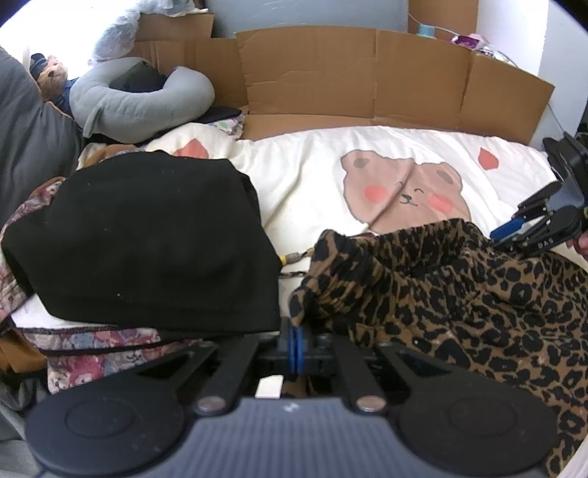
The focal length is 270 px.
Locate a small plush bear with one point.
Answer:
[51, 75]

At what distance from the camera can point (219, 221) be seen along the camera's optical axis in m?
0.245

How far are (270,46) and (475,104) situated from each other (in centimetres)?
47.7

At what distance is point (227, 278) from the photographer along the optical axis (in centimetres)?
22.8

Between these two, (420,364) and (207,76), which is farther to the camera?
(207,76)

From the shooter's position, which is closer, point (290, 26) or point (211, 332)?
point (211, 332)

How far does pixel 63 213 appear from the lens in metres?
0.174

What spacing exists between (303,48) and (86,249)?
0.557 meters

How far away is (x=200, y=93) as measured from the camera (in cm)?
42.7

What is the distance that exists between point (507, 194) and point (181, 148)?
1.836ft

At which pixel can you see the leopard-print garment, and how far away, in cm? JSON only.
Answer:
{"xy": [459, 294], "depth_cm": 24.0}

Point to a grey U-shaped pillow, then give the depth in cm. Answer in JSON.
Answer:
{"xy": [139, 99], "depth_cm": 33.8}

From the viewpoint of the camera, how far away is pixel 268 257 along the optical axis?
0.257 m

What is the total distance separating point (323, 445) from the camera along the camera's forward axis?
4.5 centimetres

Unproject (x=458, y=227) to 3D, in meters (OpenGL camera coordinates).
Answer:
(0.192, 0.037, -0.270)

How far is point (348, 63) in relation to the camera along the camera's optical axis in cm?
46.4

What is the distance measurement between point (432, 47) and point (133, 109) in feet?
1.903

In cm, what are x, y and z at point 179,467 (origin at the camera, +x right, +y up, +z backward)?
(-2.1, -3.9, -3.6)

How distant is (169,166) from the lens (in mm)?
272

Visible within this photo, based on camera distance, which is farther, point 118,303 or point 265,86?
point 265,86
